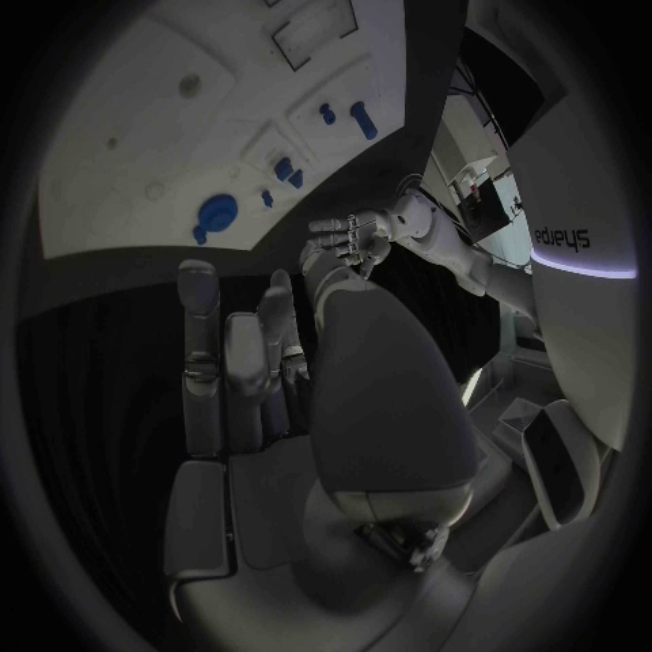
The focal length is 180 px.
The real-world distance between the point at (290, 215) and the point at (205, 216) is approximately 19.3cm.
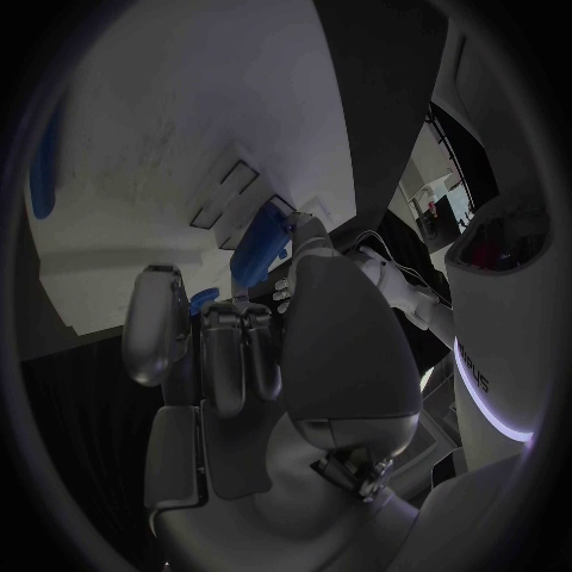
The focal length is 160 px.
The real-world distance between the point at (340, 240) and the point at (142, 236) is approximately 46.2cm.
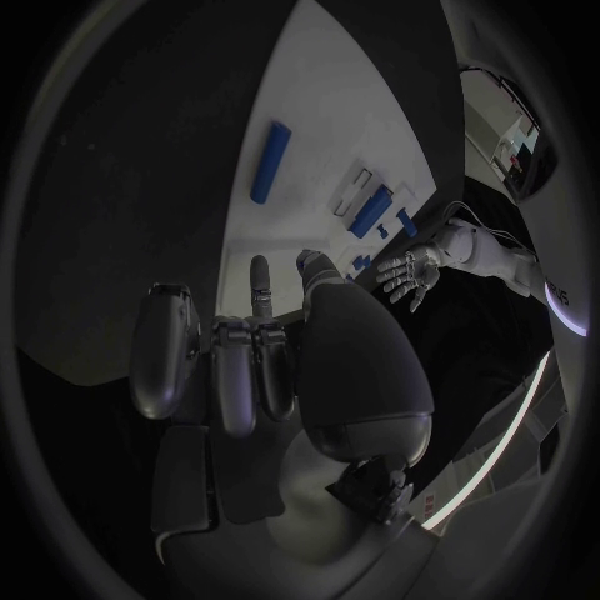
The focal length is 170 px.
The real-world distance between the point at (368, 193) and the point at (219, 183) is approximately 15.9cm.
